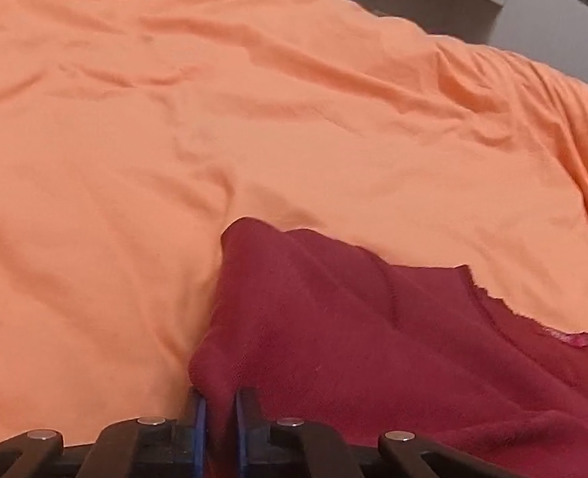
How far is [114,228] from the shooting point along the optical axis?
270 millimetres

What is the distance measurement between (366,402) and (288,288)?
6.1cm

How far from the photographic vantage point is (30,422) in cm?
16.3

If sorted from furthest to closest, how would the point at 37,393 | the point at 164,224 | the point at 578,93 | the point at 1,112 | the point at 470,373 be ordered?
the point at 578,93
the point at 1,112
the point at 164,224
the point at 470,373
the point at 37,393

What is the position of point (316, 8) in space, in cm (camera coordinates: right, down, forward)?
(4.6, -37.7, 77.1)

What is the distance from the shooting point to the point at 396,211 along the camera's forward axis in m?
0.406

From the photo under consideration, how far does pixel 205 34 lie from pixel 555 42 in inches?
53.25

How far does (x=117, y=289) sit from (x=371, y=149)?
328 mm

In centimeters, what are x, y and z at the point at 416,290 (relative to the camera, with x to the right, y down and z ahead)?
(6.9, 2.8, 27.9)

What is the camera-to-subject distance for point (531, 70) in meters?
0.740

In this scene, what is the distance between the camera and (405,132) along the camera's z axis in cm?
58.9

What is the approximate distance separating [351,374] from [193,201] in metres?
0.162

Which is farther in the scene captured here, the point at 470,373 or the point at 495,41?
the point at 495,41

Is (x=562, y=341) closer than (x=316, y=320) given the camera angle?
No

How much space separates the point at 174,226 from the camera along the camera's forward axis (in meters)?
0.293

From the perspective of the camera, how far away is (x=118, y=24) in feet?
2.035

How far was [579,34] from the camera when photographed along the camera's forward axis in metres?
1.439

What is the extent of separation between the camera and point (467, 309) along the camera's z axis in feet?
1.050

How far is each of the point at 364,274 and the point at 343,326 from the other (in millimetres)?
51

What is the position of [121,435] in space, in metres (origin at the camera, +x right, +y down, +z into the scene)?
(-0.035, 0.041, 0.095)

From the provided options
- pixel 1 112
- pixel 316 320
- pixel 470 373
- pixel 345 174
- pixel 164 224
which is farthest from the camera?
pixel 345 174

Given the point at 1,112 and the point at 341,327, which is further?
the point at 1,112

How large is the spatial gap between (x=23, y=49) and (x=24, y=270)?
34.3 cm
